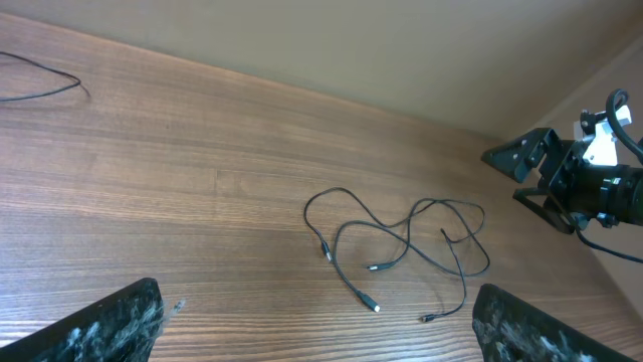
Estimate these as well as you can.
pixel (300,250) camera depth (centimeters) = 48.6
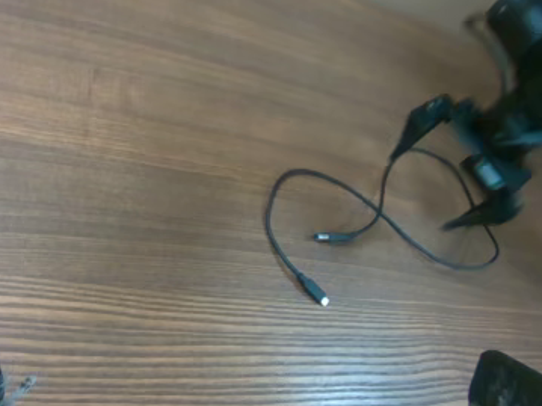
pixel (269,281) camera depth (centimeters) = 46.1
